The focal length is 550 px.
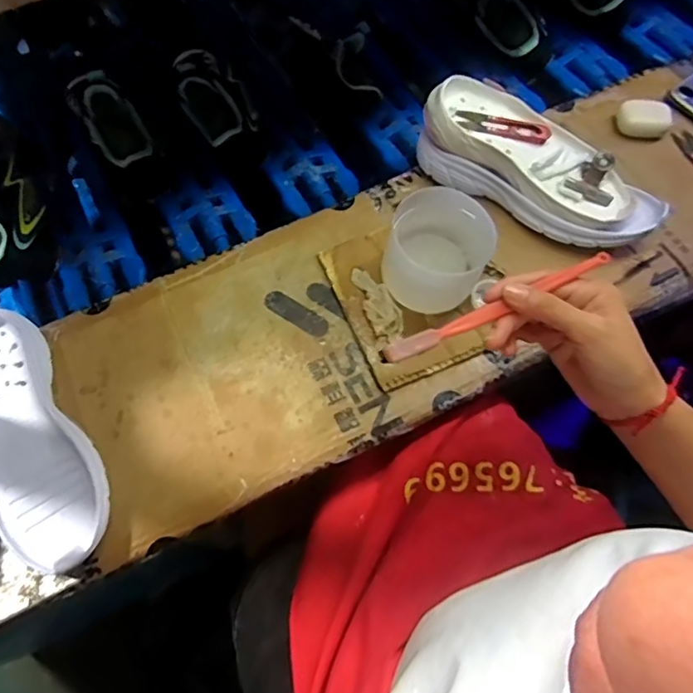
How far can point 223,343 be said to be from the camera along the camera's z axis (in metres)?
0.54

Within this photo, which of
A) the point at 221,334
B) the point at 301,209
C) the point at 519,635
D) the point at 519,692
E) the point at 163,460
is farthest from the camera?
the point at 301,209

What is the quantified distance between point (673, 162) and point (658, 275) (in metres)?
0.15

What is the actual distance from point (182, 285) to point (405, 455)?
11.28 inches

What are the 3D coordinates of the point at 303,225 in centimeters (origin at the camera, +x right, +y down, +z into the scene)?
(-5.0, -13.5, 59.5)

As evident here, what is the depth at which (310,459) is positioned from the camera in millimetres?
508

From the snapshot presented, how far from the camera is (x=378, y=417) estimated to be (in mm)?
526

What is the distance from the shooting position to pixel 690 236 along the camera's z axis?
24.57 inches

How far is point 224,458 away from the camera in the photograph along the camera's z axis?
497 mm

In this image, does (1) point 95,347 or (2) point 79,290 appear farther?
(2) point 79,290

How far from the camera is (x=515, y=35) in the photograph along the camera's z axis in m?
0.72

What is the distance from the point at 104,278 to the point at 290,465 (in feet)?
1.00

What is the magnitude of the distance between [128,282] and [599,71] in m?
0.68

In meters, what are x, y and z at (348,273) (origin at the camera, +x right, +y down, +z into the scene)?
(-0.001, -0.077, 0.571)

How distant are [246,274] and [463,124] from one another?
273 millimetres

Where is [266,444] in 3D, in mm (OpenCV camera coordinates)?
(-75, 89, 506)

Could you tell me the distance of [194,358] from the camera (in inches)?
20.83

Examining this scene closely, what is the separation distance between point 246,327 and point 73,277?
0.727 ft

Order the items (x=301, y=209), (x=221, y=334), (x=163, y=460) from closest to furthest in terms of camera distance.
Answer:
1. (x=163, y=460)
2. (x=221, y=334)
3. (x=301, y=209)

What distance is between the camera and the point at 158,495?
48.1cm

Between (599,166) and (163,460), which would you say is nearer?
(163,460)

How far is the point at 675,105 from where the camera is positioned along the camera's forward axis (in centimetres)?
67.4

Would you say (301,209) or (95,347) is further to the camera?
(301,209)
